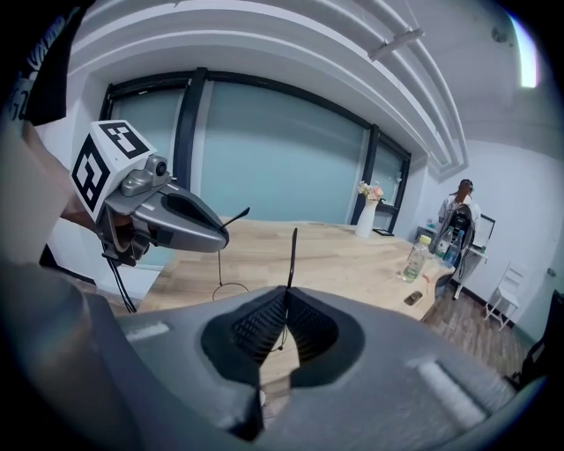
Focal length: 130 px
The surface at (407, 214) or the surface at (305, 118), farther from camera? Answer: the surface at (407, 214)
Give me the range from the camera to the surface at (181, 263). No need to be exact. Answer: 32 cm
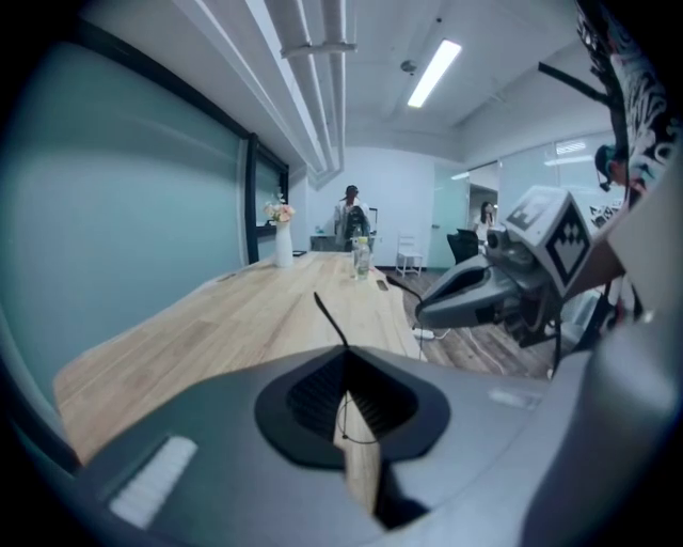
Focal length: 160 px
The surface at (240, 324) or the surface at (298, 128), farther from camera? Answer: the surface at (298, 128)
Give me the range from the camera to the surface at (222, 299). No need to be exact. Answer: 45 cm
